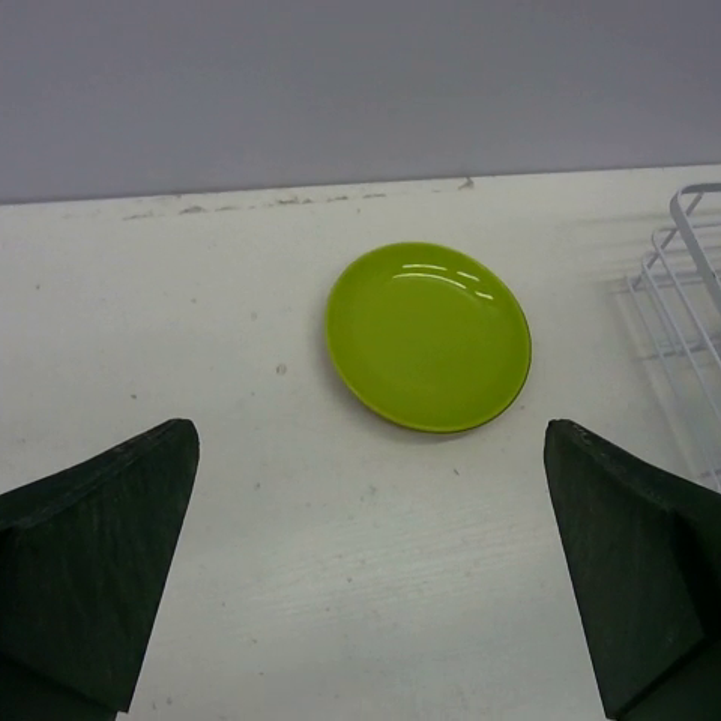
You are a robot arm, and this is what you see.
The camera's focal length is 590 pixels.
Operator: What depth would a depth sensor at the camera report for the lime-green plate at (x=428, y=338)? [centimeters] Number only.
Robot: 43.0
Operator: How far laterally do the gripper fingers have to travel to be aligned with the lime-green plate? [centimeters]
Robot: right by 3.3
